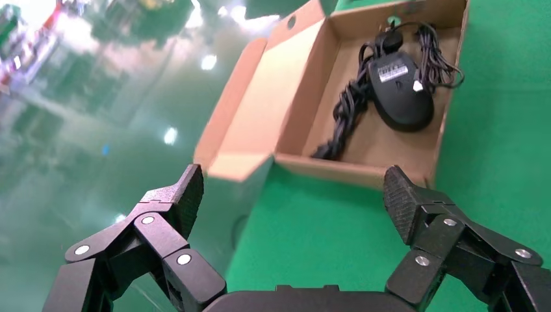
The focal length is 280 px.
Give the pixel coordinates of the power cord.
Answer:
(345, 114)

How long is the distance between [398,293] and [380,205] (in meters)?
0.236

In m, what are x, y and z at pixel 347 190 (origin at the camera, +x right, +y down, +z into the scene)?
(0.080, 0.035, 0.320)

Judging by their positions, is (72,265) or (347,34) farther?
(347,34)

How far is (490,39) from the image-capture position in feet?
0.993

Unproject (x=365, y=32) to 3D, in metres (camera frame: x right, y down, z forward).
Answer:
(0.121, -0.172, 0.382)

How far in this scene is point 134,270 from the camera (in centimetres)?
10.2

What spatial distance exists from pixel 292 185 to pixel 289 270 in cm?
10.2

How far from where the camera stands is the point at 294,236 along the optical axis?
1.091 ft

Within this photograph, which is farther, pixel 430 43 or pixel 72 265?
pixel 430 43

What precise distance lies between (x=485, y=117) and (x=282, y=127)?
21.3 centimetres

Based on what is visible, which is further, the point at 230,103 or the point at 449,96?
the point at 230,103

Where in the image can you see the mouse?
(401,90)

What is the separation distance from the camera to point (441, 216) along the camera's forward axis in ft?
0.354

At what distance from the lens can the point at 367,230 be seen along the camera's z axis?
29.3 cm

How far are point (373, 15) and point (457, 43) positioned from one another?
0.104 metres

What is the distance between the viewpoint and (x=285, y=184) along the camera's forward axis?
0.366m

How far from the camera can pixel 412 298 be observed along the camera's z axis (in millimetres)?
71

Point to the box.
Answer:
(363, 170)

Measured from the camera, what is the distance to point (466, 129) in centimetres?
28.1
